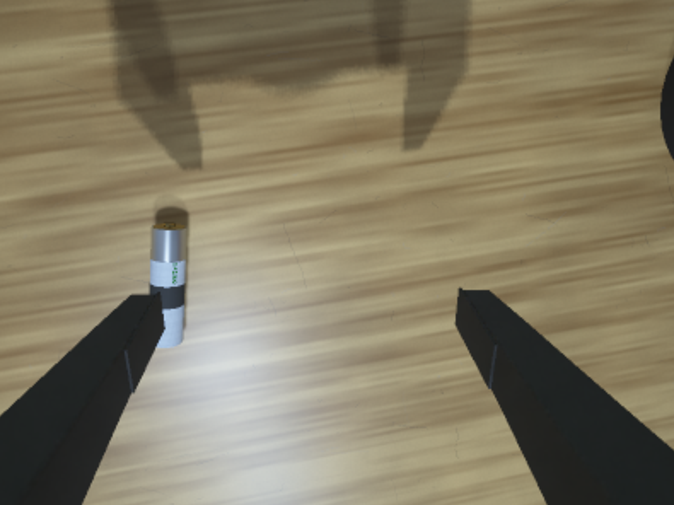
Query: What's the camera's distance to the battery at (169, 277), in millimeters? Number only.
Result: 192
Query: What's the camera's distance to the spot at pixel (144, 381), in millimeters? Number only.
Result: 214
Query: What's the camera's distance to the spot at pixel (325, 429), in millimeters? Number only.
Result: 237
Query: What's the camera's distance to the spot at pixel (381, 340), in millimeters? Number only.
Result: 231
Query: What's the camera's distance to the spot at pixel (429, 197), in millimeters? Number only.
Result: 219
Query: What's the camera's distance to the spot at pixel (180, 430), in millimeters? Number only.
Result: 223
